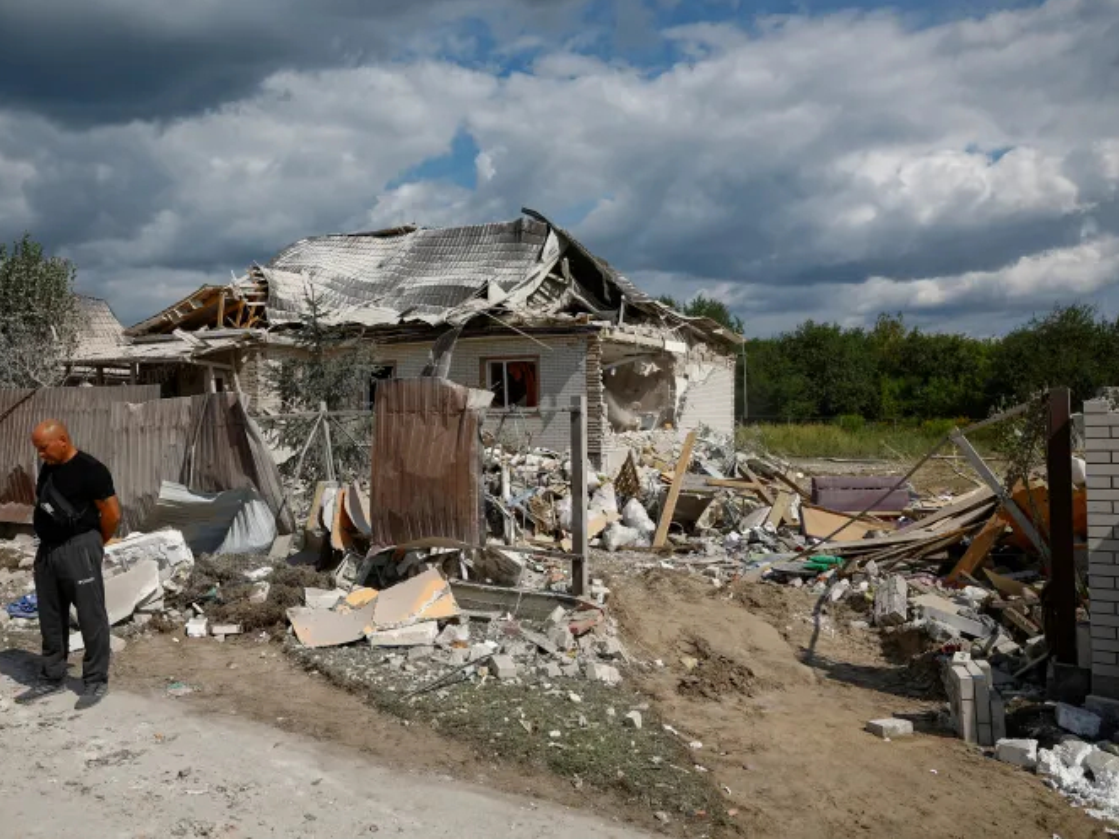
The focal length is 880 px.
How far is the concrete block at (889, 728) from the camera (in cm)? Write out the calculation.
Endpoints: (865, 729), (913, 725)
Physical size: about 29.2 cm
Size in pixels = sqrt((913 - 865)^2 + (729 - 725)^2) = 48 px
Distance = focal length * physical size / size in pixels = 880 * 29.2 / 48 = 535.3 cm
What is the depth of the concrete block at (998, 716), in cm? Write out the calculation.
Endpoints: (994, 689), (997, 740)
Physical size: about 30.1 cm
Size in pixels = sqrt((997 - 994)^2 + (740 - 689)^2) = 51 px
Distance = focal length * physical size / size in pixels = 880 * 30.1 / 51 = 519.4 cm
